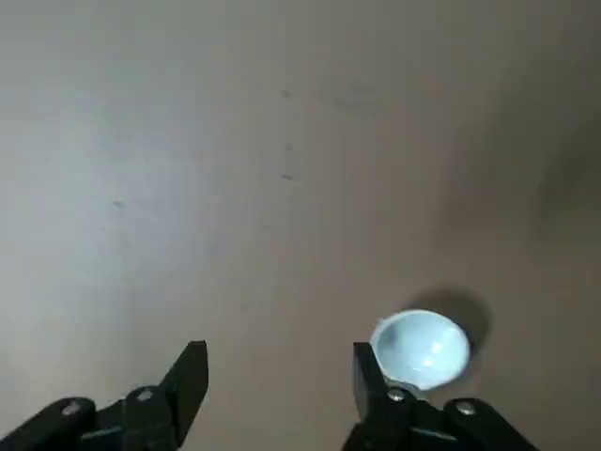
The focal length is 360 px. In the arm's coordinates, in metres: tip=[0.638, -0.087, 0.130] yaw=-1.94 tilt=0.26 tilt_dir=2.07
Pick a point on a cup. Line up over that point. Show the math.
Cup: at (423, 349)
Going straight down, the gripper lands at: (319, 249)
Error right in the picture ≈ 0.080 m
Error up in the picture ≈ -0.072 m
Picture right, in the arm's axes = (cos(yaw), sin(yaw)) = (cos(-1.94), sin(-1.94)) = (-0.361, -0.933)
Picture up, in the arm's axes = (-sin(yaw), cos(yaw)) = (0.933, -0.361)
Move = error right * picture right + error up * picture up = 0.080 * (-0.361, -0.933) + (-0.072) * (0.933, -0.361) = (-0.096, -0.049) m
Goal = tip + move = (0.638, -0.087) + (-0.096, -0.049) = (0.542, -0.136) m
Distance to move = sqrt((-0.096)^2 + (-0.049)^2) = 0.108 m
Lined up before the move (within 0.02 m)? 0.108 >= 0.02, so no
